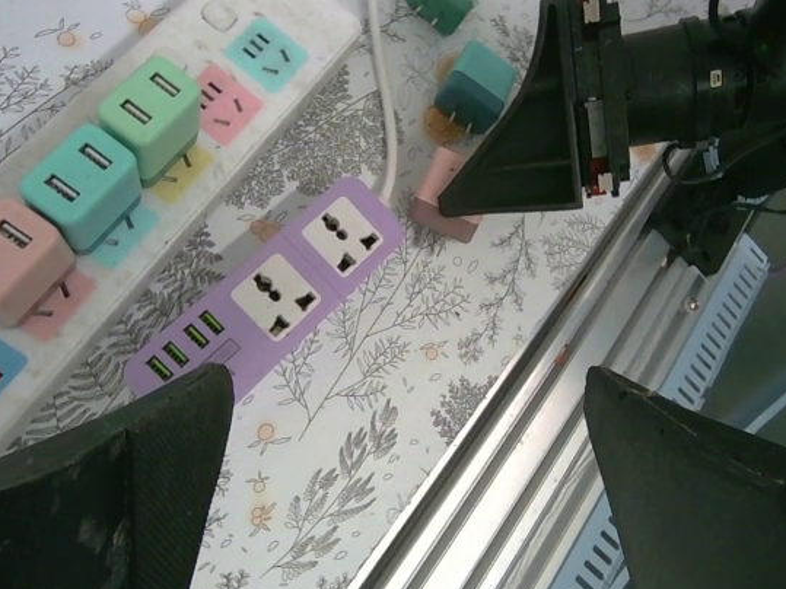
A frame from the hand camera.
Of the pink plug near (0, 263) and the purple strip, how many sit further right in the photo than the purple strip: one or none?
none

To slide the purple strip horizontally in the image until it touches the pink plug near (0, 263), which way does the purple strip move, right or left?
left

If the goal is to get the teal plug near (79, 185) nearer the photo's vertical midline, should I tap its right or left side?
left

